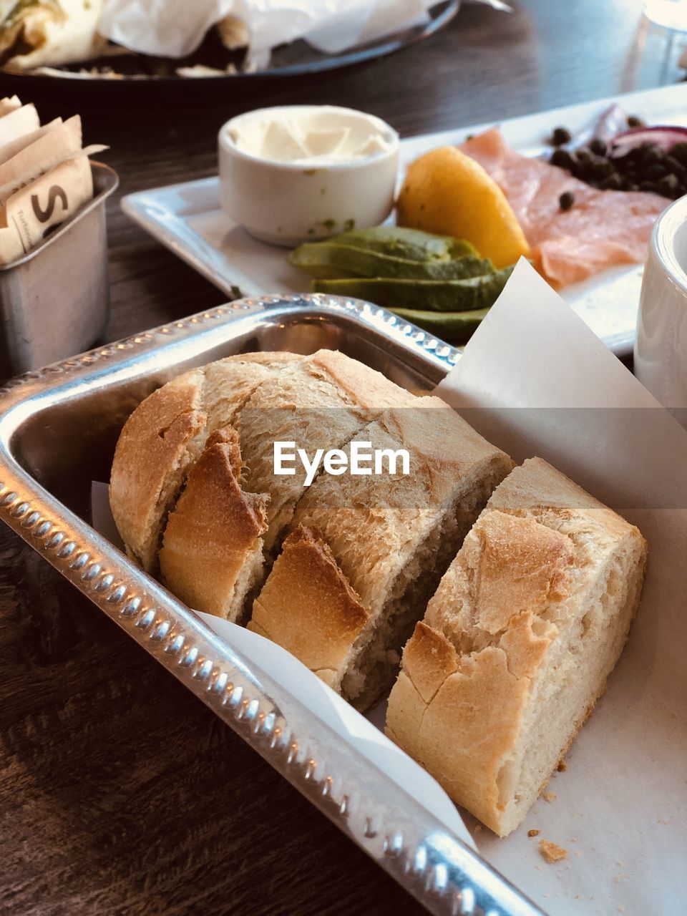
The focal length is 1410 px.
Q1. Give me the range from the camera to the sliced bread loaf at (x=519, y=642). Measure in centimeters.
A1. 35.4 cm

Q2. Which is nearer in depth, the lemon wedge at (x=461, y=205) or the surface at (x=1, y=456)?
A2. the surface at (x=1, y=456)

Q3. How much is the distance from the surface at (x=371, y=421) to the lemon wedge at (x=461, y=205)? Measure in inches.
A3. 6.9 in

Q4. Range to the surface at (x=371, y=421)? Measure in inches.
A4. 15.6 in

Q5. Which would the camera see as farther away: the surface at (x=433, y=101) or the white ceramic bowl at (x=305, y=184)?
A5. the surface at (x=433, y=101)

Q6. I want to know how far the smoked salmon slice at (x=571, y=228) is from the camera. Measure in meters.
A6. 0.568 m

